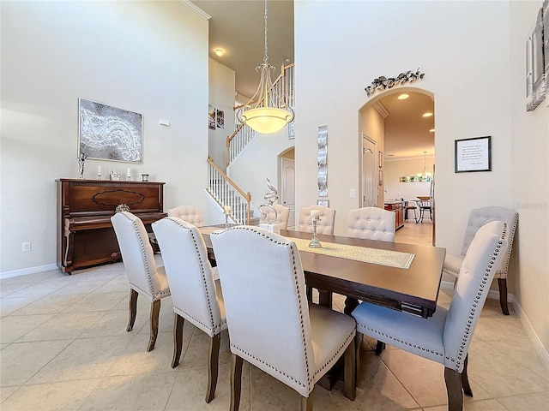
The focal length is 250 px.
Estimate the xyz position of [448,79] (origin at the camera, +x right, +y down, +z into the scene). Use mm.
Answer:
(2021, -1472, 2869)

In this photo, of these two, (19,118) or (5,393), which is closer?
(5,393)

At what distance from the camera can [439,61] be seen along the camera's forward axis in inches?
115

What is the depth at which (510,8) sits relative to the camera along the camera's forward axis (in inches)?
98.1

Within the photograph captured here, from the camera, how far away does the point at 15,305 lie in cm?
248

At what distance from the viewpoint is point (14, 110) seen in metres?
3.26

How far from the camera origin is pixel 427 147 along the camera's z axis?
918 cm

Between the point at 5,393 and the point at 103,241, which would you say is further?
the point at 103,241

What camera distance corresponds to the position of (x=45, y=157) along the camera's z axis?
3.54m

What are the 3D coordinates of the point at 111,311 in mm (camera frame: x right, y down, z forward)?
(-1574, 1020, 2375)

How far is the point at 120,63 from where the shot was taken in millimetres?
4320

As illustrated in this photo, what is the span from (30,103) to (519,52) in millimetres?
5729

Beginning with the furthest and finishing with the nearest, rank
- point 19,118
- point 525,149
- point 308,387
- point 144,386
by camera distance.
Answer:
point 19,118 → point 525,149 → point 144,386 → point 308,387

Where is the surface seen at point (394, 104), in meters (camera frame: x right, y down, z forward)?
(2.22, -1.88, 4.57)

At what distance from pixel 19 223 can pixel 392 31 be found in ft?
18.5

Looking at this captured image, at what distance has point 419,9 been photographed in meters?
3.06

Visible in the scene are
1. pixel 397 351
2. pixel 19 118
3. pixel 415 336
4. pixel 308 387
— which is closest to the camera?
pixel 308 387

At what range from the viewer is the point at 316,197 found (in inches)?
156

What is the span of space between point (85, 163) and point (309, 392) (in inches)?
178

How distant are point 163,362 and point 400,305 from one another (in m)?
1.55

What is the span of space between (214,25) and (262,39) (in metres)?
1.23

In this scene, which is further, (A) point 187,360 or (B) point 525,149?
(B) point 525,149

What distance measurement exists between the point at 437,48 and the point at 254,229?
3.45 meters
